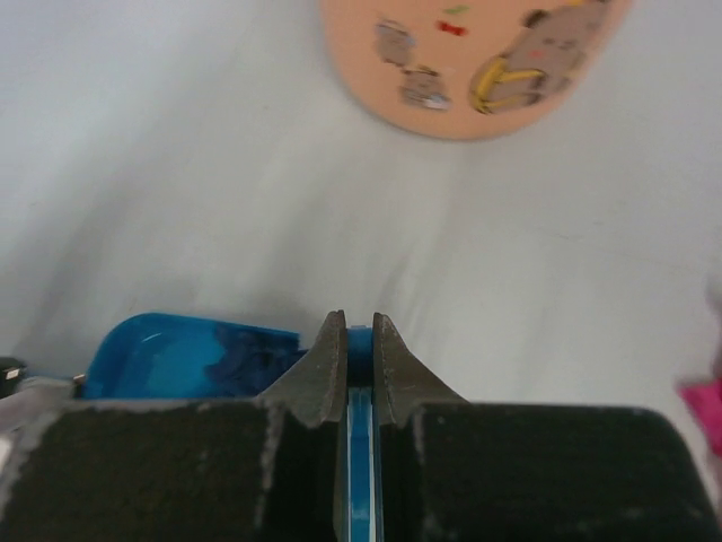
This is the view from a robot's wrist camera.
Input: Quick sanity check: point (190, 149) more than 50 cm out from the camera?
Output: No.
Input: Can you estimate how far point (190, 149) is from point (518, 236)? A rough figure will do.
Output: ~25 cm.
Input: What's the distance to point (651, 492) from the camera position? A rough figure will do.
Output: ~3 cm.
